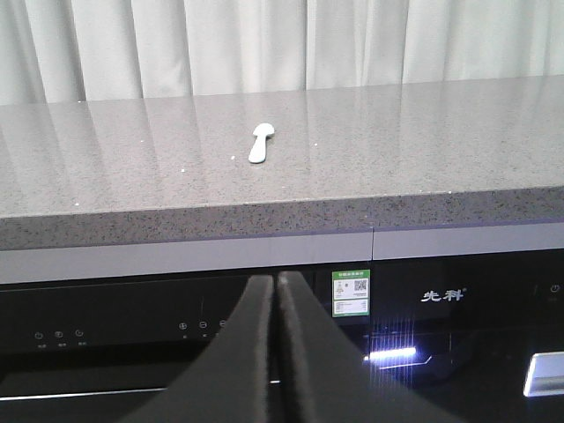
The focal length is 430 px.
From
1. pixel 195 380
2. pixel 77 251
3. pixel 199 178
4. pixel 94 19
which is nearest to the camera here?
pixel 195 380

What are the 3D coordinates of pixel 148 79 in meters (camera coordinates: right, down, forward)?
(-0.289, -0.267, 1.032)

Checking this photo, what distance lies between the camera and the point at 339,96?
36.90 inches

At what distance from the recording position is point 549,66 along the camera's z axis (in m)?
1.04

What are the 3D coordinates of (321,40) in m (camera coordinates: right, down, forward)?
(0.114, -0.346, 0.997)

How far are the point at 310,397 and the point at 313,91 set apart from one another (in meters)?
0.99

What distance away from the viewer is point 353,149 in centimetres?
60.8

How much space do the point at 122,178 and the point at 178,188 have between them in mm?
89

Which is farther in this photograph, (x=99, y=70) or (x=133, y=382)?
(x=99, y=70)

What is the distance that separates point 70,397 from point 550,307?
23.56 inches

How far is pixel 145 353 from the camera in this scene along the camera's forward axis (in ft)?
1.80

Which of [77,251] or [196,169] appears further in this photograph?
[196,169]

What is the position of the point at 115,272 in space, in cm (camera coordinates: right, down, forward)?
(-17.8, 9.1, 50.2)

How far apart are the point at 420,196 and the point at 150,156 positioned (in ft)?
1.23

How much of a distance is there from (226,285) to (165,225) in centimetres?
10.5

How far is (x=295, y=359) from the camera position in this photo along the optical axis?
0.270 ft

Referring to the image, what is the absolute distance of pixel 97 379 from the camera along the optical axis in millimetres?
549

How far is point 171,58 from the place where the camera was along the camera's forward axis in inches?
39.94

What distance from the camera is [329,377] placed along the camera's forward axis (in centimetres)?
7.1

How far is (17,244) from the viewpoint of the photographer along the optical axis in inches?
18.80

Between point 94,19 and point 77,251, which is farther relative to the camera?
point 94,19

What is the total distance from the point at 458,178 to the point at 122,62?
81.7 cm

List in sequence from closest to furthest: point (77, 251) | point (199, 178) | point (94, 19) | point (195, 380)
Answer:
point (195, 380)
point (77, 251)
point (199, 178)
point (94, 19)
